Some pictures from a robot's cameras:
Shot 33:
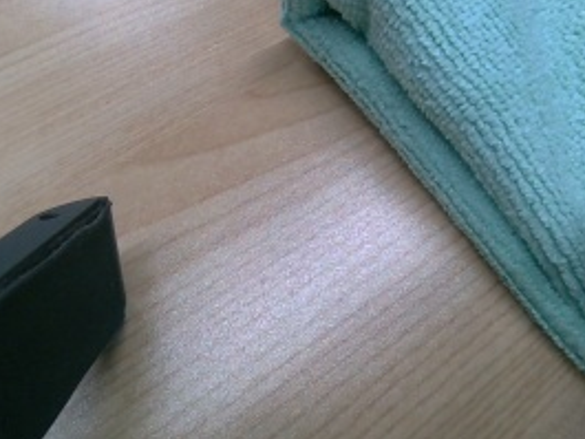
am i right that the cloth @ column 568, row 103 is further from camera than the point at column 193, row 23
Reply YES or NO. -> NO
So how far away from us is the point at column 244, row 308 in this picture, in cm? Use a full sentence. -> Along the camera's viewing axis, the point at column 244, row 308 is 9.6 cm out.
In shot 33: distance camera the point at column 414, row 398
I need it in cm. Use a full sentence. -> The distance from the camera to the point at column 414, row 398 comes out to 8.8 cm.
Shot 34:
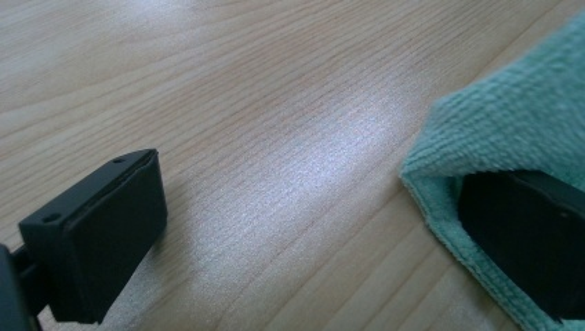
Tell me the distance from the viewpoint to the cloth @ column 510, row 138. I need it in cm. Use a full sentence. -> The camera sees the cloth @ column 510, row 138 at a depth of 6.7 cm.
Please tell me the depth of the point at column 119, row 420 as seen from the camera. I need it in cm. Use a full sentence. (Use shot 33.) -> From where the picture was taken, the point at column 119, row 420 is about 8.8 cm away.
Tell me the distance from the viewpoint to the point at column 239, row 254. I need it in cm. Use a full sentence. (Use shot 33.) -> The z-distance from the camera to the point at column 239, row 254 is 10.0 cm.
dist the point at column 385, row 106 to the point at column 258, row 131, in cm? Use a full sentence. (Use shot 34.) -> The direct distance between the point at column 385, row 106 and the point at column 258, row 131 works out to 4.8 cm.
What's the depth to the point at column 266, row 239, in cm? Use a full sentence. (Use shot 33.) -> The distance between the lens and the point at column 266, row 239 is 10.2 cm.
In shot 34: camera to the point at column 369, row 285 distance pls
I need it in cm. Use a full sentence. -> Seen from the camera, the point at column 369, row 285 lies at a depth of 8.7 cm.
